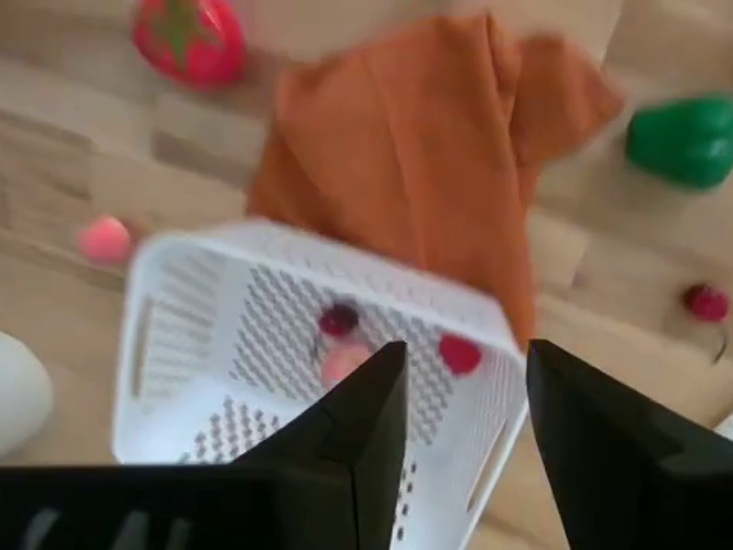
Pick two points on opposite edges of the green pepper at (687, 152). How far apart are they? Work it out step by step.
Real size ≈ 4.4 cm
Endpoints: (679, 99), (694, 189)
Size in the image = √((694 - 679)² + (189 - 99)²) = 91 px
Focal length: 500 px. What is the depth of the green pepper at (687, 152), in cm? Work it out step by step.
Depth = focal length · real size / size in the image = 500 · 4.4 / 91 = 24.2 cm
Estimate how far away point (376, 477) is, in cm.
7.0
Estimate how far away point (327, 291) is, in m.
0.31
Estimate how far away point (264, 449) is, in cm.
6.1
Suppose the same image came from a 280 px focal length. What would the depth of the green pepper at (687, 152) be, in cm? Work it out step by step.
Depth = focal length · real size / size in the image = 280 · 4.4 / 91 = 13.5 cm
